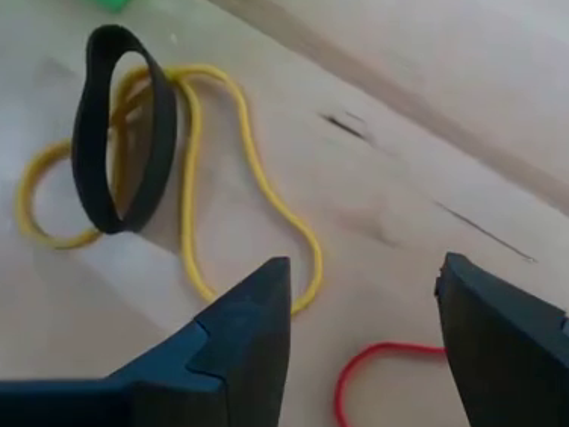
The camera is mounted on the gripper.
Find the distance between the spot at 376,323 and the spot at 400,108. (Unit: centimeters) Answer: About 6.0 centimetres.
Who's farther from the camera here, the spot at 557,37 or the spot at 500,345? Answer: The spot at 557,37.
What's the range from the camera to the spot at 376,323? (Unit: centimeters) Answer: About 12.9 centimetres.
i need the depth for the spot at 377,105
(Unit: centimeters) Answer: About 14.0 centimetres.
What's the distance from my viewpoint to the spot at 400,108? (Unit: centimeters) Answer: About 13.8 centimetres.
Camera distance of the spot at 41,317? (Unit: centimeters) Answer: About 14.9 centimetres.
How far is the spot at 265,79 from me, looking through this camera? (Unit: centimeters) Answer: About 14.9 centimetres.
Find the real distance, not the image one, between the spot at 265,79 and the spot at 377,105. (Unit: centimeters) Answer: About 3.5 centimetres.
